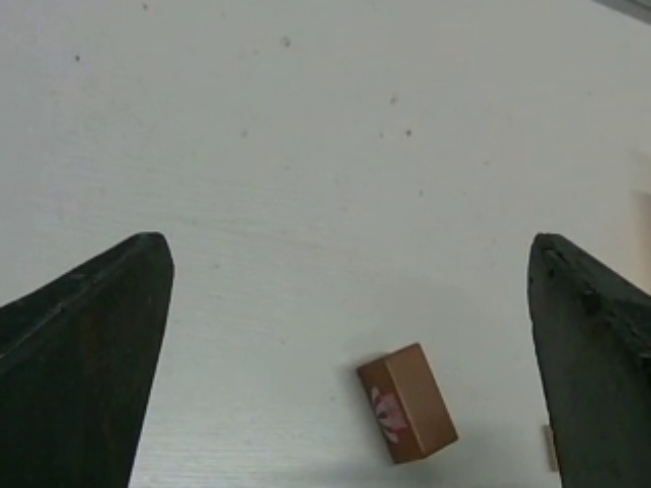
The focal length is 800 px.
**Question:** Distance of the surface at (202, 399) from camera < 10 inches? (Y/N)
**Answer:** N.

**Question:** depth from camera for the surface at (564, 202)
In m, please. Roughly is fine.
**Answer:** About 0.58 metres.

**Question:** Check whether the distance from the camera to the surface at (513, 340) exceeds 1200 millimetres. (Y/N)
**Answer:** N.

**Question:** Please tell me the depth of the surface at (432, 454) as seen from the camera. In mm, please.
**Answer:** About 431 millimetres.

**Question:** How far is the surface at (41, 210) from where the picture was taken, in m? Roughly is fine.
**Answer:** About 0.41 metres.

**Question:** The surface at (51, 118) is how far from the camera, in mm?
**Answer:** About 422 millimetres.

